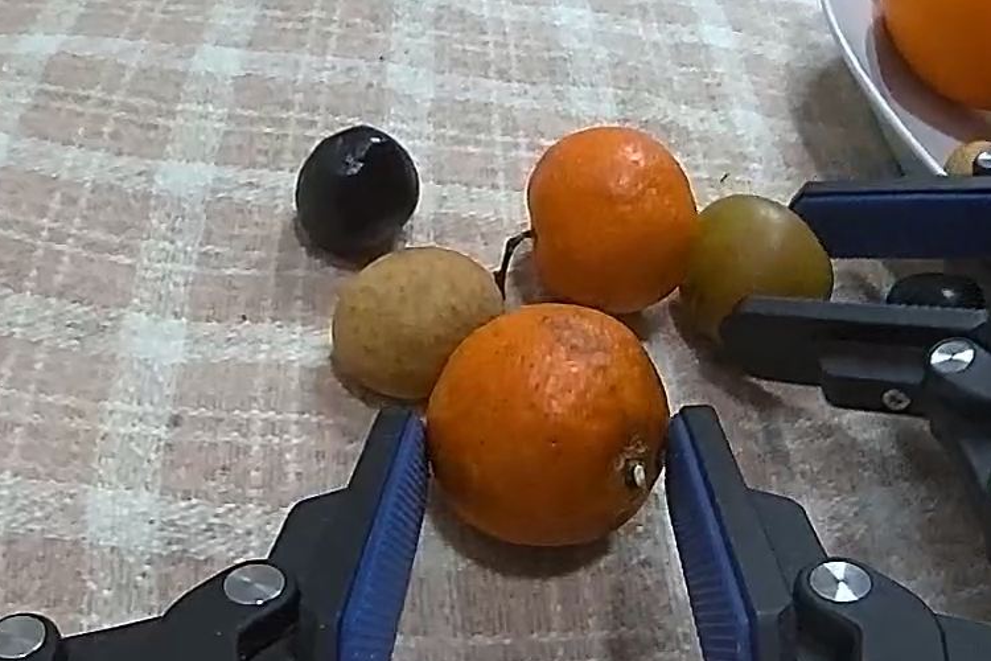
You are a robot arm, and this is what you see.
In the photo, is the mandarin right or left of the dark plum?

right

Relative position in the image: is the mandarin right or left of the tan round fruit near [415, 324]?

right

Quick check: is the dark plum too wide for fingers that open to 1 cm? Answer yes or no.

Yes

